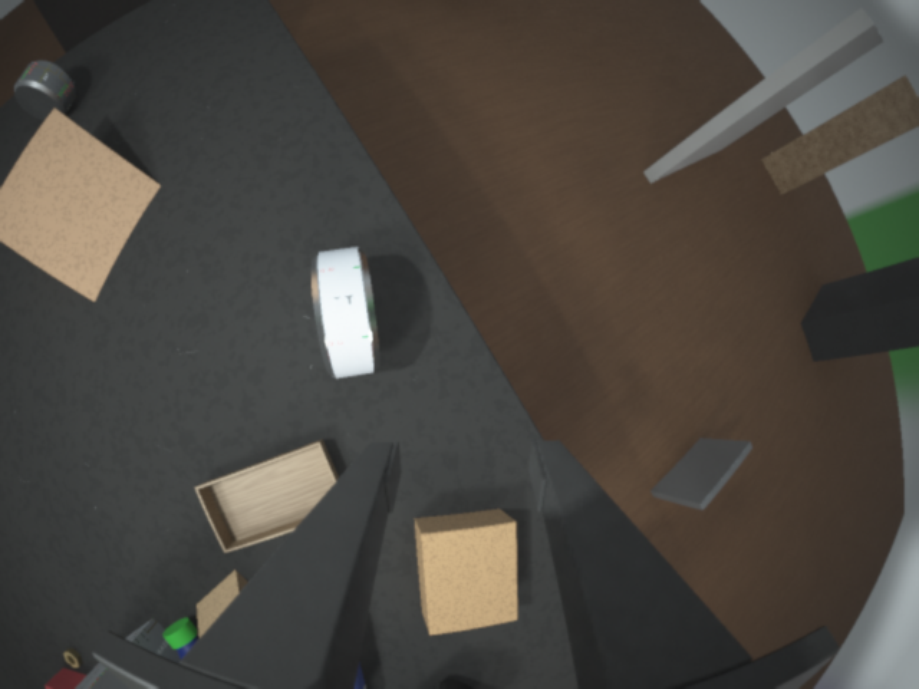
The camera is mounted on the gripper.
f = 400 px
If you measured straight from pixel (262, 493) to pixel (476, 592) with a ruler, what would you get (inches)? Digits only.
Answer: 7
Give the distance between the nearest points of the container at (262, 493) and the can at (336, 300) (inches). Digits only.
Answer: 2
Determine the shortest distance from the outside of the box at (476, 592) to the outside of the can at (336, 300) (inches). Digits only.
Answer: 5
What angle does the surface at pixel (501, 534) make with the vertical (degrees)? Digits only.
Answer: 90
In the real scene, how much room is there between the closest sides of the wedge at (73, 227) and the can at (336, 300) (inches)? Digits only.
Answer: 8
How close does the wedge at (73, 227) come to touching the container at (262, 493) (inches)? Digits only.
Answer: 8
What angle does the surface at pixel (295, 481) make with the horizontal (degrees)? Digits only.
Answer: 0
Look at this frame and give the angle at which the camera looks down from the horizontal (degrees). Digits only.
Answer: 75
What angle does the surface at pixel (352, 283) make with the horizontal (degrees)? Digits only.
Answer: 10
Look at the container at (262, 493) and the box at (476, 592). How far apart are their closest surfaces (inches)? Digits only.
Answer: 2
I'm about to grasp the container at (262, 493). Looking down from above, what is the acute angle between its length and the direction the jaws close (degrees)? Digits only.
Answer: 22
